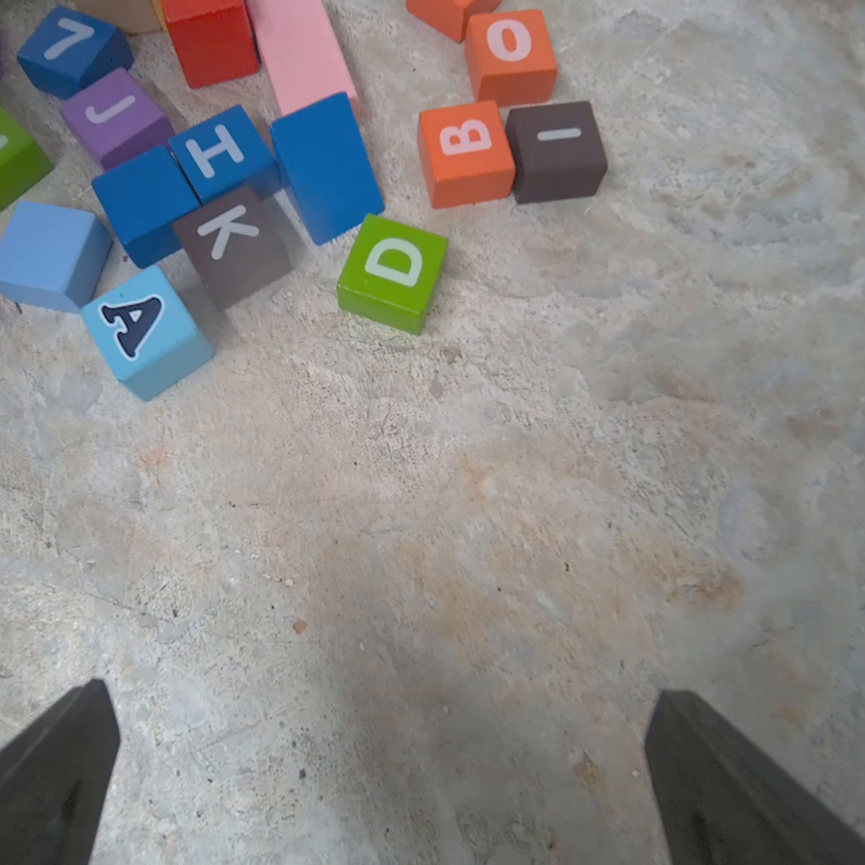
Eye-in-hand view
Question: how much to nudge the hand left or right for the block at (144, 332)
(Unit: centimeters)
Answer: From here, 7.6cm left.

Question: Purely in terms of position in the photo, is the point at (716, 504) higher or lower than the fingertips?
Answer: In the photo, the point at (716, 504) appears higher than the fingertips.

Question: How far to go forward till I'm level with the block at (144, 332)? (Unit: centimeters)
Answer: Something like 10.6cm.

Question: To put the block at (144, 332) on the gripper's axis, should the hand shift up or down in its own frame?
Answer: It's up in the gripper's frame.

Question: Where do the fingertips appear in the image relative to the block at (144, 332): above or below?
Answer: In the image, the fingertips are below the block at (144, 332).

